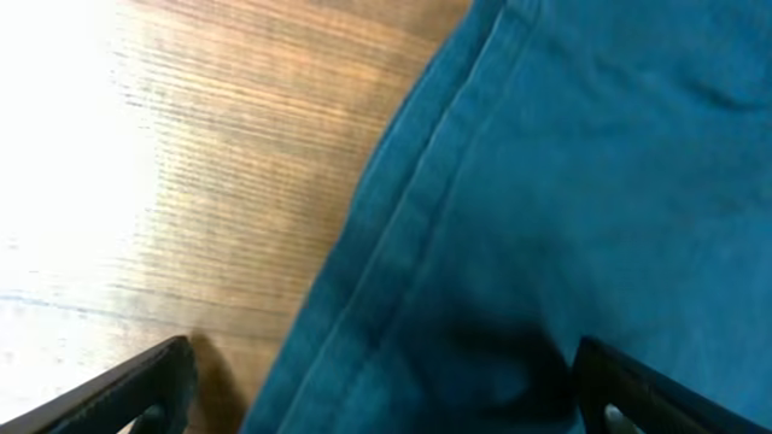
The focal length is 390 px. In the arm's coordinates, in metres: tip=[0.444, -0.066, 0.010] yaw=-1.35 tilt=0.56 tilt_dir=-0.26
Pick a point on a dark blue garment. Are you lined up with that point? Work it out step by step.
Dark blue garment: at (561, 216)
Where the gripper would land: (368, 339)
Offset right in the picture: about 0.058 m
Offset up in the picture: about 0.035 m
Picture right, in the arm's axes = (cos(yaw), sin(yaw)) = (cos(-1.35), sin(-1.35)) = (0.219, -0.976)
Picture up, in the arm's axes = (-sin(yaw), cos(yaw)) = (0.976, 0.219)
Move = offset right * picture right + offset up * picture up = 0.058 * (0.219, -0.976) + 0.035 * (0.976, 0.219) = (0.047, -0.049) m
Target = tip + move = (0.444, -0.066) + (0.047, -0.049) = (0.491, -0.115) m
Distance to move = sqrt(0.047^2 + (-0.049)^2) = 0.068 m
Lined up (within 0.02 m)? 0.068 >= 0.02, so no
